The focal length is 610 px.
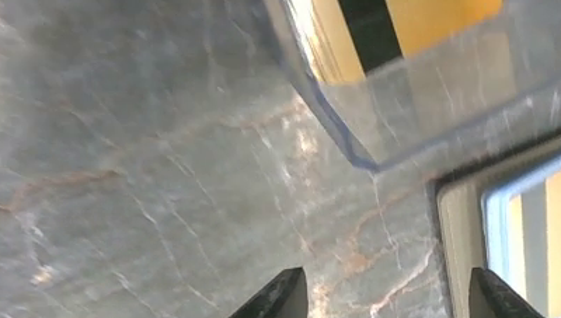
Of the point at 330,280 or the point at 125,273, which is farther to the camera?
the point at 330,280

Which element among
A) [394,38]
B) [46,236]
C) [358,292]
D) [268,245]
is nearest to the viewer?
[394,38]

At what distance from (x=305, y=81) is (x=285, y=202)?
0.045 metres

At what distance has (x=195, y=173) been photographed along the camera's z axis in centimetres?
20.0

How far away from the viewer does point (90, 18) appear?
0.174 m

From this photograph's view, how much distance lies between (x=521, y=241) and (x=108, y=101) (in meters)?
0.161

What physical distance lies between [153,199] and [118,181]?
0.012 meters

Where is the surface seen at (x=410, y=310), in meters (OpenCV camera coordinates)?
(0.056, 0.065, 0.253)

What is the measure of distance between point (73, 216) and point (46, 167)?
1.8cm

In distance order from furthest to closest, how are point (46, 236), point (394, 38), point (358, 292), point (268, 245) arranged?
point (358, 292), point (268, 245), point (46, 236), point (394, 38)

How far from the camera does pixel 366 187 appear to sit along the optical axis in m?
0.219

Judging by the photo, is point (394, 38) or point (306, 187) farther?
point (306, 187)

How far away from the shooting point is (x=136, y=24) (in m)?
0.177

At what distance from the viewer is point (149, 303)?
0.712 ft

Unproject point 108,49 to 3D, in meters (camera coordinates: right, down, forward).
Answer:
(-0.045, -0.029, 0.178)

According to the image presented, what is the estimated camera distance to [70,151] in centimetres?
18.8

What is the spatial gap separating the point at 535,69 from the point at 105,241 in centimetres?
16.0

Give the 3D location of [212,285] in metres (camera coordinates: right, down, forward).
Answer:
(-0.023, 0.045, 0.220)

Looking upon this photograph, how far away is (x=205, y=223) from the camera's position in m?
0.209

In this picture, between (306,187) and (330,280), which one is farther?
(330,280)

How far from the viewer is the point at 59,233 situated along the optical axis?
197mm

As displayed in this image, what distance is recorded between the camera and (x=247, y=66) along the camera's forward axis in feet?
0.621

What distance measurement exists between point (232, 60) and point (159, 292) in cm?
8.4
